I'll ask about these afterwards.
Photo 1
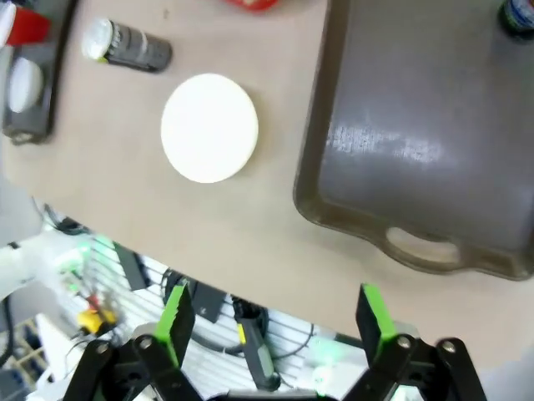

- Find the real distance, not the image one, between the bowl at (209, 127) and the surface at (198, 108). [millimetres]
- ~25 mm
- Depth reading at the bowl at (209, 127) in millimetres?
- ~301 mm
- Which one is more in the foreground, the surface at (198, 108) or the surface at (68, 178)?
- the surface at (198, 108)
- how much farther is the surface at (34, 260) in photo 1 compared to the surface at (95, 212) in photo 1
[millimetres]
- ~127 mm
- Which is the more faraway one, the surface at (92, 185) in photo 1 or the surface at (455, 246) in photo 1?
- the surface at (92, 185) in photo 1
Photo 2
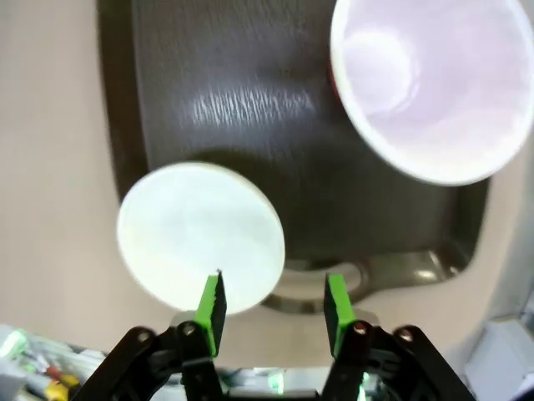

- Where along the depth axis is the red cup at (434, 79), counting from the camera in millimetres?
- ~172 mm
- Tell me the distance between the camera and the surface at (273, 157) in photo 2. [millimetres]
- ~219 mm
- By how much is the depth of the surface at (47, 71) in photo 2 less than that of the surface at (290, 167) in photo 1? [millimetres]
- 127 mm
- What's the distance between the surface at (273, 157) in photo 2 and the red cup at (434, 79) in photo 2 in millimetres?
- ~130 mm
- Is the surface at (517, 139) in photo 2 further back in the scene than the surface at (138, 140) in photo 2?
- nope
